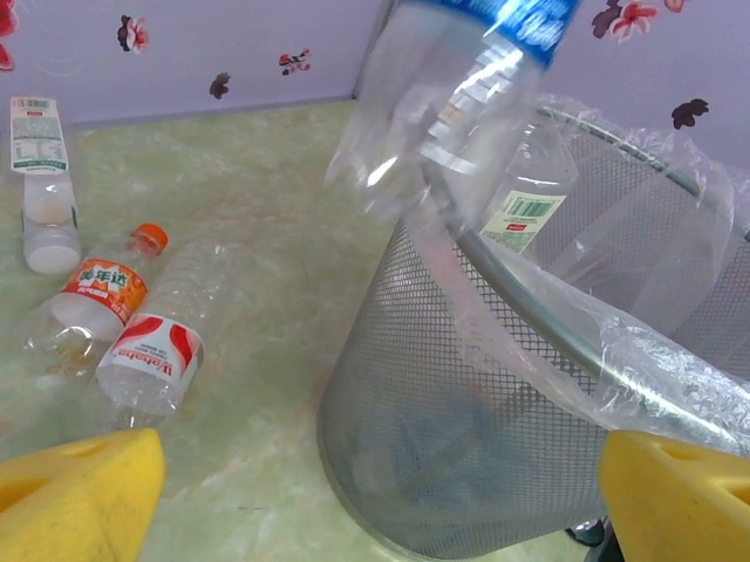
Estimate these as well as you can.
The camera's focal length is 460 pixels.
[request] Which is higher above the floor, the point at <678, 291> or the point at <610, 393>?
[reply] The point at <610, 393>.
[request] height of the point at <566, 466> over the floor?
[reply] About 0.204 m.
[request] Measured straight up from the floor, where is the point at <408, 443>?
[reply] About 0.124 m.
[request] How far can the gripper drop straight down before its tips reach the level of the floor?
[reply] About 0.295 m.
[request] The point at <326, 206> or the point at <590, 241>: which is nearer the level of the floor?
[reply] The point at <326, 206>.
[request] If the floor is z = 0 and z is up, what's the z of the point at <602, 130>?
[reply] About 0.279 m.
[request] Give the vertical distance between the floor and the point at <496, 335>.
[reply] About 0.255 m.
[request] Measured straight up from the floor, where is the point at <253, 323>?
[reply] About 0.000 m.
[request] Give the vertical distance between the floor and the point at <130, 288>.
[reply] About 0.051 m.
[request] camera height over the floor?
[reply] About 0.379 m.
